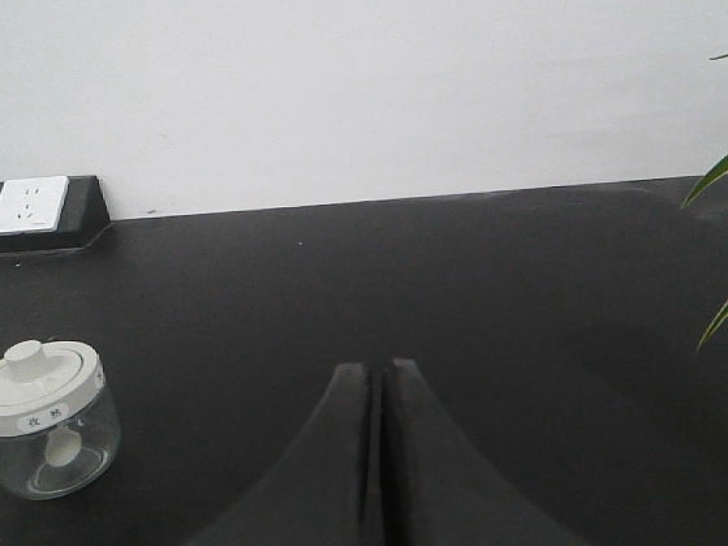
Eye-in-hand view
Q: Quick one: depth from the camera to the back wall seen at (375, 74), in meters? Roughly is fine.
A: About 0.81 m
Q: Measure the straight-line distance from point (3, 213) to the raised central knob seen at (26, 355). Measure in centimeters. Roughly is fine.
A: About 51 cm
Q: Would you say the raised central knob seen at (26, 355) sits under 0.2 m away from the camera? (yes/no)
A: No
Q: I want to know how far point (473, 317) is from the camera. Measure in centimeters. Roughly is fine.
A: About 60 cm
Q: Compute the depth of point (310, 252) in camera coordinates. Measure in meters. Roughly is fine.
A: About 0.76 m
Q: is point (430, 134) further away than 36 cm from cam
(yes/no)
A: Yes
